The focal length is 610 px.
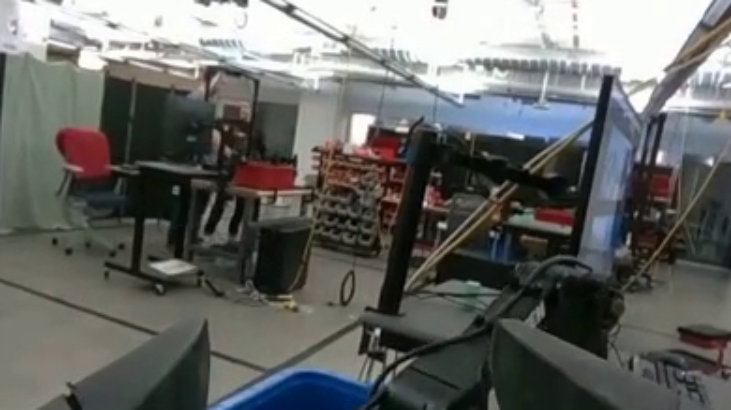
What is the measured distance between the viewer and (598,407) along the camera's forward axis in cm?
7.7

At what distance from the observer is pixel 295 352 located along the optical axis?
117.95 inches

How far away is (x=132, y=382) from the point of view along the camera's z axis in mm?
73

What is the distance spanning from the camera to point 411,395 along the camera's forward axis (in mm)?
436

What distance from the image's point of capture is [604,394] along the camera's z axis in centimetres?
7.8

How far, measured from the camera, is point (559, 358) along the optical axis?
90 millimetres

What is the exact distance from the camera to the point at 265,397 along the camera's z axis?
0.674 m

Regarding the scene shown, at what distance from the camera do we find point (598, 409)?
0.252 feet

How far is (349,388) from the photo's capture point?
28.82 inches
